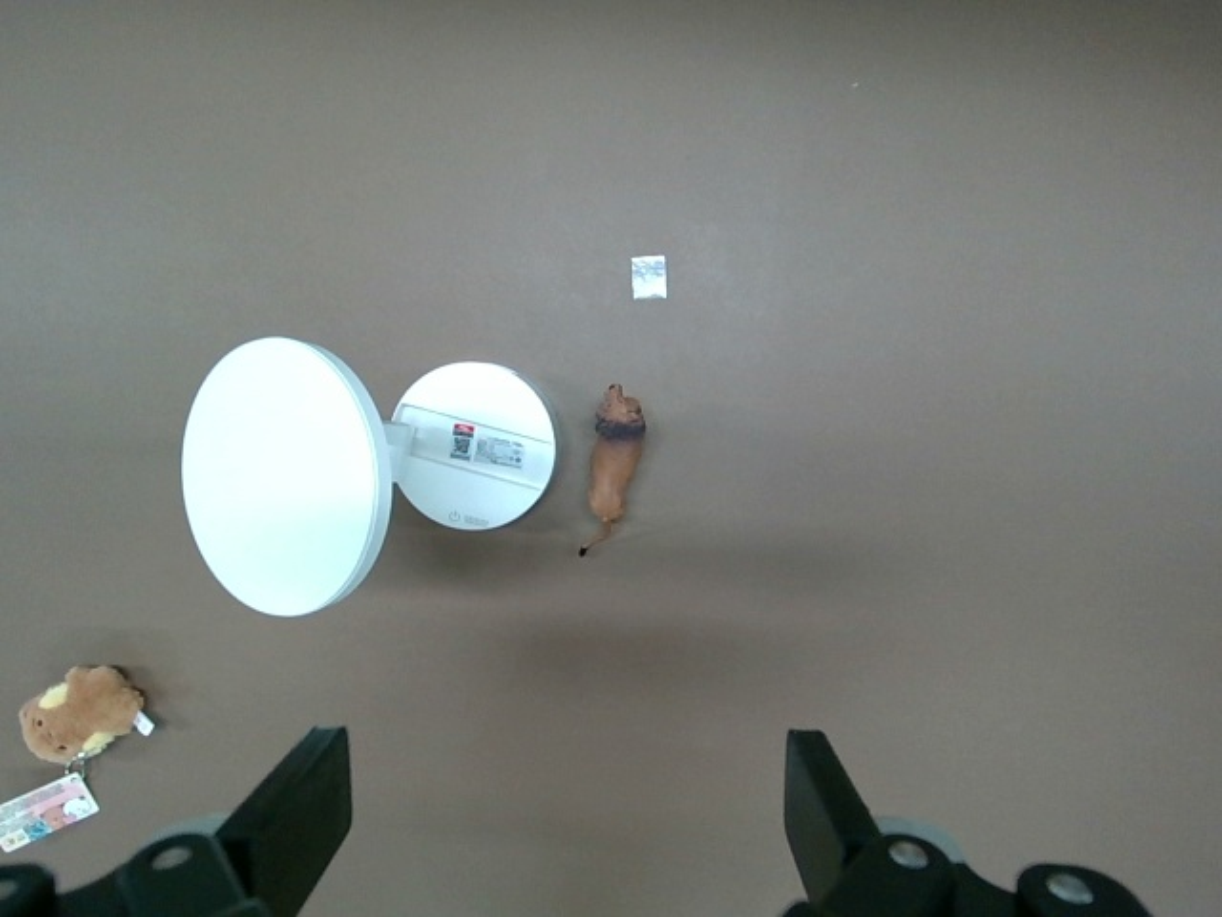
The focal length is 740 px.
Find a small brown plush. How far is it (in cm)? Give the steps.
Pixel: (86, 711)
Edge pixels: (58, 684), (104, 747)
Size in pixels = √((104 − 58)² + (747 − 684)²) = 78 px
Physical size ≈ 5.8 cm
Depth = focal length × physical size / size in pixels = 740 × 5.8 / 78 = 55.0 cm
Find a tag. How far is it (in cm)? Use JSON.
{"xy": [52, 807], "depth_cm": 58.1}
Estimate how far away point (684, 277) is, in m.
0.526
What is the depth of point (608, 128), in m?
0.517
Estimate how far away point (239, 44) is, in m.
0.518
